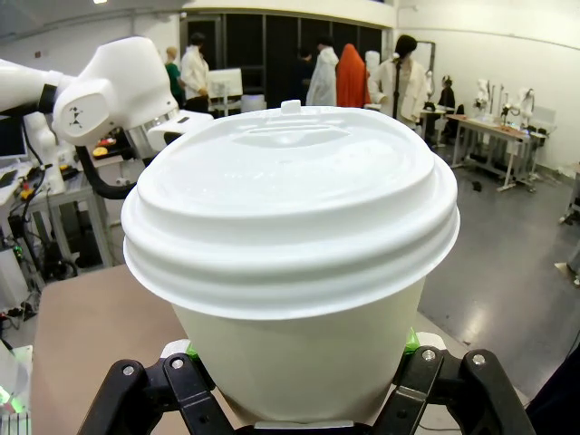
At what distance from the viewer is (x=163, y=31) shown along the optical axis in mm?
5009

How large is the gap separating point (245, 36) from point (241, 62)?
1.778 ft

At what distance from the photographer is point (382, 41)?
21.467ft

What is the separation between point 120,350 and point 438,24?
716.5cm

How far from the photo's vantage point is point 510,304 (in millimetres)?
1887

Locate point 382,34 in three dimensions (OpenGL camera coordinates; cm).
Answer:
(211.6, 433.6, -643.9)

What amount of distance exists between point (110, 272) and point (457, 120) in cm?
478.4

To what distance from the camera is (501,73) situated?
4.544 meters

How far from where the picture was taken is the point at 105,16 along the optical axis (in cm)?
429.6

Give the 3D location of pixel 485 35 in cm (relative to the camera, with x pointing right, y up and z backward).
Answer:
(357.8, 347.4, -456.2)

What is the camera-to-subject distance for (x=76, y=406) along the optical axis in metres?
0.434

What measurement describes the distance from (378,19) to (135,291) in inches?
300.55

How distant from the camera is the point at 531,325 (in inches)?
65.78

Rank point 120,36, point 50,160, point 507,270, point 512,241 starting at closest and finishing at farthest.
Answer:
point 50,160
point 507,270
point 512,241
point 120,36

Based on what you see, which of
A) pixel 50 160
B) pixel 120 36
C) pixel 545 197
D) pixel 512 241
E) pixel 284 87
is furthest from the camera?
pixel 284 87

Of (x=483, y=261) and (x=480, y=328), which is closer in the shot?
(x=480, y=328)

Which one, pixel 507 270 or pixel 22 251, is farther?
pixel 507 270

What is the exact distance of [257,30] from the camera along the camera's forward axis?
5663 mm

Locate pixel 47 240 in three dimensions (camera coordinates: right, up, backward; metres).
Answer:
(-1.886, -0.117, -2.081)

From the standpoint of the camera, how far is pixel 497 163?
4410mm

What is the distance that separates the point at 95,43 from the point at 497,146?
6995mm

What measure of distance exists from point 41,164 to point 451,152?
18.188ft

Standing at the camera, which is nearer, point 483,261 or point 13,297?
point 13,297
